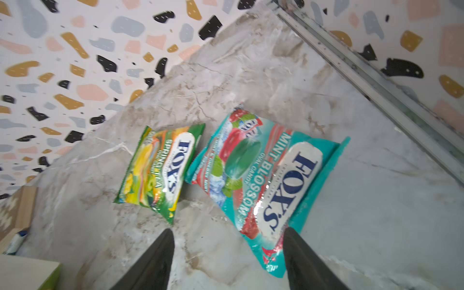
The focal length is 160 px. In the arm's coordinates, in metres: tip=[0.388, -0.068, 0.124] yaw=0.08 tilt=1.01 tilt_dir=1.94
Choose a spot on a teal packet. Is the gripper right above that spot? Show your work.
Teal packet: pixel (261, 168)
Where the gripper would land: (262, 236)
Error right in the image ≈ 0.009 m
Error up in the image ≈ 0.058 m
Image right, in the arm's axes = (cos(yaw), sin(yaw)) = (cos(0.08), sin(0.08)) = (0.997, 0.080)
Image up, in the arm's axes = (-sin(yaw), cos(yaw)) = (-0.080, 0.997)
Move = error right * image right + error up * image up = 0.009 * (0.997, 0.080) + 0.058 * (-0.080, 0.997) = (0.004, 0.059) m
Target = tip + move = (0.388, -0.068) + (0.004, 0.059) = (0.392, -0.009) m
Length of the move = sqrt(0.004^2 + 0.059^2) = 0.059 m
Lined up (within 0.02 m)? 0.059 >= 0.02, so no
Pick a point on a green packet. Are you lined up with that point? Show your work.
Green packet: pixel (163, 155)
Where the gripper would land: (262, 236)
Error right in the image ≈ -0.139 m
Error up in the image ≈ 0.099 m
Image right, in the arm's axes = (cos(yaw), sin(yaw)) = (cos(0.08), sin(0.08)) = (0.997, 0.080)
Image up, in the arm's axes = (-sin(yaw), cos(yaw)) = (-0.080, 0.997)
Move = error right * image right + error up * image up = -0.139 * (0.997, 0.080) + 0.099 * (-0.080, 0.997) = (-0.147, 0.088) m
Target = tip + move = (0.388, -0.068) + (-0.147, 0.088) = (0.241, 0.020) m
Length of the move = sqrt((-0.147)^2 + 0.088^2) = 0.171 m
Lined up (within 0.02 m)? 0.171 >= 0.02, so no
